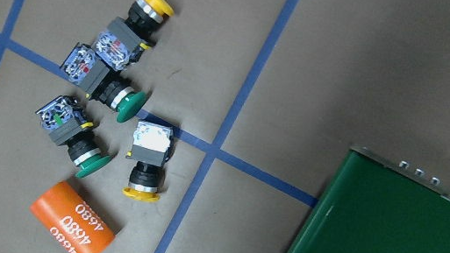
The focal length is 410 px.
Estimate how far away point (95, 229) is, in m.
0.40
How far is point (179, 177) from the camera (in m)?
0.42
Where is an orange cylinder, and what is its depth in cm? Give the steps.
Location: (70, 220)
Endpoints: (45, 193), (100, 252)
Apparent size = sqrt((100 - 45)^2 + (252 - 193)^2) = 81 px
Real size ≈ 8.0 cm
Depth = focal length * real size / apparent size = 410 * 8.0 / 81 = 40.5 cm
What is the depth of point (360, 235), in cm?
34.1
